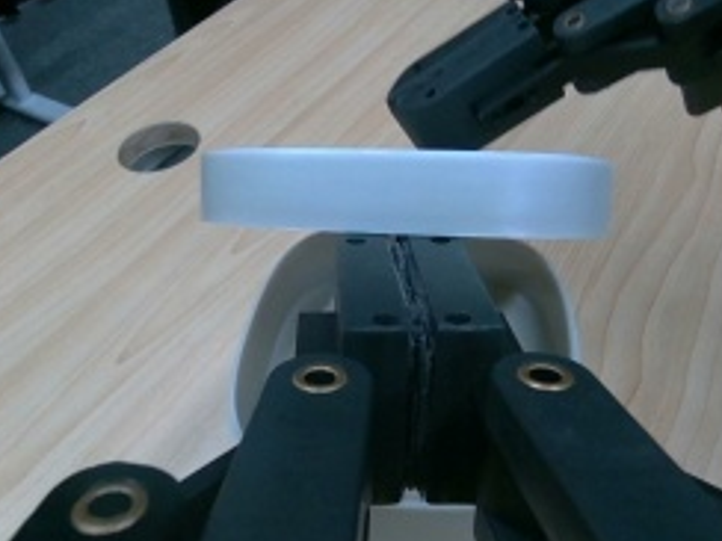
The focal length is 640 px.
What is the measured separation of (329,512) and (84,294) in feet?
0.92

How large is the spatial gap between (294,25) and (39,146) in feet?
0.64

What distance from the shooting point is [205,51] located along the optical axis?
1.492 ft

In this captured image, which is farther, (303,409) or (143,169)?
(143,169)

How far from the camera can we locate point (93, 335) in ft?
0.94

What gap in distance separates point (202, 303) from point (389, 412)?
0.745ft

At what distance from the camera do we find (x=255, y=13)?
19.12 inches

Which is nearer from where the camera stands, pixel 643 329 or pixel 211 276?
pixel 643 329

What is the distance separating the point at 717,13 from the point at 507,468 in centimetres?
11.4

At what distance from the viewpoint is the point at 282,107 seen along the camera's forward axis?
1.306 ft

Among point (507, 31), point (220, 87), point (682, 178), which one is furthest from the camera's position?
point (220, 87)

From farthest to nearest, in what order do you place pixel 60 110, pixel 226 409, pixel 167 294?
pixel 60 110 → pixel 167 294 → pixel 226 409

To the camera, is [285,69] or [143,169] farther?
[285,69]

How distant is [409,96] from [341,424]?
116 mm

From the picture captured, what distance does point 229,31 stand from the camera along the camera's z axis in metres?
0.47

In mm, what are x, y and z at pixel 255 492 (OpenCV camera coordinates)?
(-9, 20, 57)

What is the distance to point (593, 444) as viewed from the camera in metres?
0.06

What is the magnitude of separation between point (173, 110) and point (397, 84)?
0.900ft

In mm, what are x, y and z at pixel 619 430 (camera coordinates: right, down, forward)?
(26, 16, 65)

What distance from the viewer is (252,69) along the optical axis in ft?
1.42

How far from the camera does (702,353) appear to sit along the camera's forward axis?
0.837 ft

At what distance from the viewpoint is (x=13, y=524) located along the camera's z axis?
22.8 cm

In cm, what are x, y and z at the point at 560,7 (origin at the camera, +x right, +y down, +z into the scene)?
(4.8, -6.4, 15.8)
